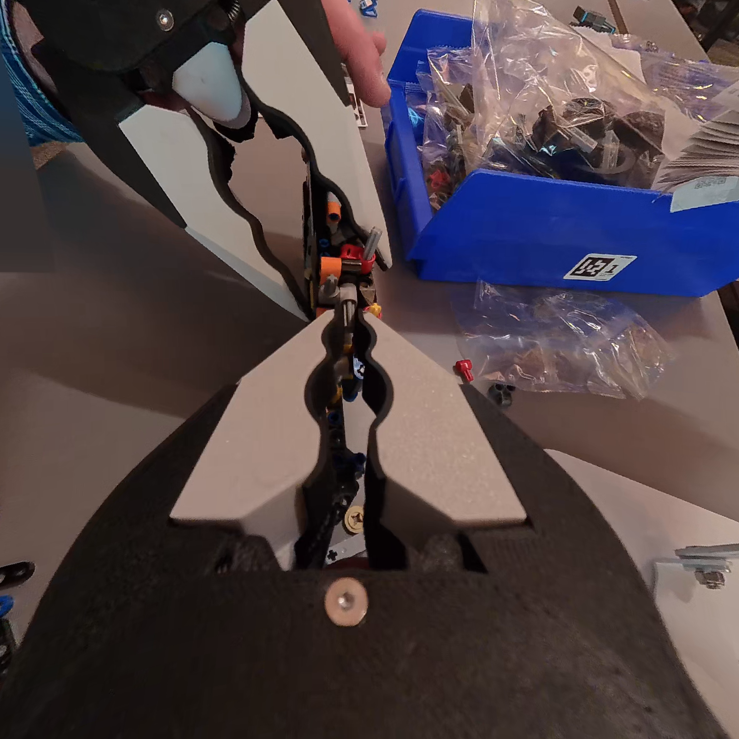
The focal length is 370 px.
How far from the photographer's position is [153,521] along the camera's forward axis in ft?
0.205

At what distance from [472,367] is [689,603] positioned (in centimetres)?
16.3

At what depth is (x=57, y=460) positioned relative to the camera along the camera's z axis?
0.595 ft

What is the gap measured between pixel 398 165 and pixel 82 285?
0.798 feet

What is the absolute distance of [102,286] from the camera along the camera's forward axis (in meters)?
0.230

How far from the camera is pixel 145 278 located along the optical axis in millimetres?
239

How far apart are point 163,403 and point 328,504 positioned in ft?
0.547

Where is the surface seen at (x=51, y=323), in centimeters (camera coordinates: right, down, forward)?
(-19.5, -2.9, 21.2)

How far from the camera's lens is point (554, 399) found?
0.853ft

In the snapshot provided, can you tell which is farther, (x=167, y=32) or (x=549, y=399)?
(x=549, y=399)

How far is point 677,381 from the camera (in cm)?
28.9

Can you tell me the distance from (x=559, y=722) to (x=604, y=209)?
0.841 feet

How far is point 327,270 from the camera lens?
14.4cm

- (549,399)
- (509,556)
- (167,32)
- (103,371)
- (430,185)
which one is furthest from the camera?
(430,185)

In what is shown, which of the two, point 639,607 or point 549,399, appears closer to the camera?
point 639,607

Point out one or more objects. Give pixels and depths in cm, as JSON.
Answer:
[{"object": "bench", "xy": [103, 361], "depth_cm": 20.8}, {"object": "red bush", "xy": [355, 255], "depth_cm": 15.4}]

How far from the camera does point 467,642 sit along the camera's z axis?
0.160ft

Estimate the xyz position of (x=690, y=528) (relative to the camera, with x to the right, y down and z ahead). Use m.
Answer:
(0.187, 0.092, 0.232)
